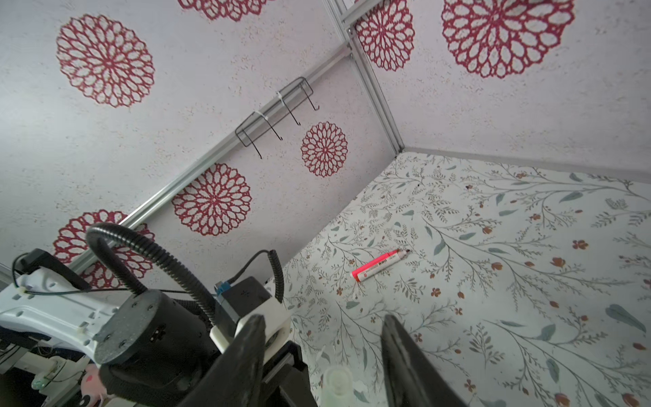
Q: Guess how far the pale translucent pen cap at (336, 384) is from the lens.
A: about 38.6cm
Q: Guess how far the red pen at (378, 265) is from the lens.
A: about 49.8cm
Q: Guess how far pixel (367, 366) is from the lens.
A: about 38.1cm
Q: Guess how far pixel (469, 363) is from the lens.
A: about 31.2cm
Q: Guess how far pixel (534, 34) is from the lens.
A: about 37.5cm
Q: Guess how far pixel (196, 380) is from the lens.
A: about 20.2cm
